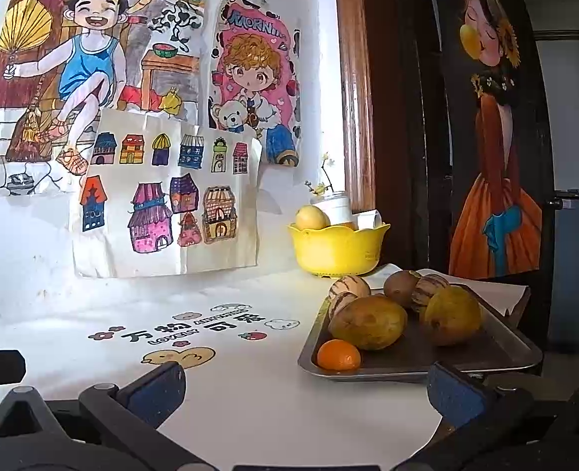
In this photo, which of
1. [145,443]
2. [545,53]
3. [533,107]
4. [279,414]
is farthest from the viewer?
[545,53]

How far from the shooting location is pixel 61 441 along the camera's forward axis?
5.4 cm

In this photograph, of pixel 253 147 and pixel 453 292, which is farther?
pixel 253 147

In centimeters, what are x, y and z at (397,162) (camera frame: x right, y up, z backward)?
(26.7, 18.6, -90.2)

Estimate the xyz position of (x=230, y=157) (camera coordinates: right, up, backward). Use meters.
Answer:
(-0.110, 0.148, -0.691)

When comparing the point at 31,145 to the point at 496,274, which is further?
the point at 496,274

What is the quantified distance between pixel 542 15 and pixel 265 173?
259.7 cm

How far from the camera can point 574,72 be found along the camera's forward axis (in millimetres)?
1782

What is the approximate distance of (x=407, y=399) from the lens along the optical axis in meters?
0.237

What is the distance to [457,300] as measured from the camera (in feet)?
1.013

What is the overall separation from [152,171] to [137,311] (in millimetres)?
223

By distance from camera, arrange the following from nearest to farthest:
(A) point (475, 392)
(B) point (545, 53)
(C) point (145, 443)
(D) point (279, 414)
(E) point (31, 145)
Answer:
1. (C) point (145, 443)
2. (A) point (475, 392)
3. (D) point (279, 414)
4. (E) point (31, 145)
5. (B) point (545, 53)

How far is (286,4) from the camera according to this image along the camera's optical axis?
796 mm

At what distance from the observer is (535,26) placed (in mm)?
1926

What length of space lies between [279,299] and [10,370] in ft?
1.422

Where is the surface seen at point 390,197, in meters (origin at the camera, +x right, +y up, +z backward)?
(0.240, 0.093, -0.876)

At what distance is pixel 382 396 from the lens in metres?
0.246

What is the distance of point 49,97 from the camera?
1.420 ft

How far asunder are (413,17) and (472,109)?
35.1 cm

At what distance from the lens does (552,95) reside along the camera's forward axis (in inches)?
75.29

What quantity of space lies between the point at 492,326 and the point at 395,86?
74.4cm

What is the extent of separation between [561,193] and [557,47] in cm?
114.7

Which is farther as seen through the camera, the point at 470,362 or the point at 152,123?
the point at 152,123
